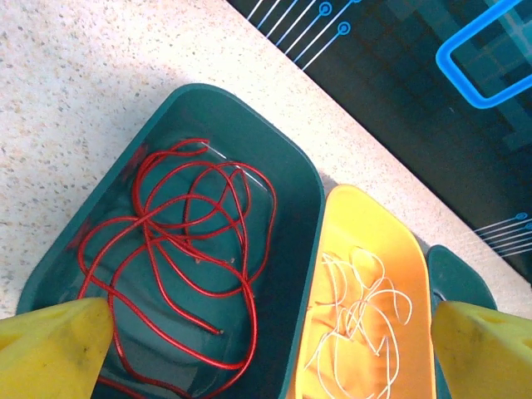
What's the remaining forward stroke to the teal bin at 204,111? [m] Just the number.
0.227
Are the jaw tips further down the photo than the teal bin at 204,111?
yes
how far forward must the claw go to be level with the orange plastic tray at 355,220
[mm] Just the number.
257
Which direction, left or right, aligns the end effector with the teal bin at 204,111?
left
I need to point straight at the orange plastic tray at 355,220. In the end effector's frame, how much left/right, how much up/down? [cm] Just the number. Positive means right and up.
[9.8, -12.0]
